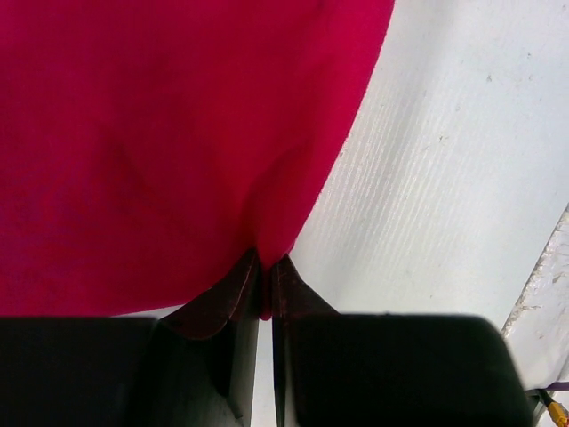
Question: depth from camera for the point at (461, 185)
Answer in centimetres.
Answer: 18.0 centimeters.

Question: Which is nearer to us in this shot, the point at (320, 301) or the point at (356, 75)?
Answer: The point at (320, 301) is in front.

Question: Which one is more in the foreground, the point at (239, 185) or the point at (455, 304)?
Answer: That would be the point at (239, 185).

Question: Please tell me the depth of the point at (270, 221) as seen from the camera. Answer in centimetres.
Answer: Roughly 14.3 centimeters from the viewpoint.

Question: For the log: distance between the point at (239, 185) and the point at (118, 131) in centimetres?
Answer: 4.7 centimeters

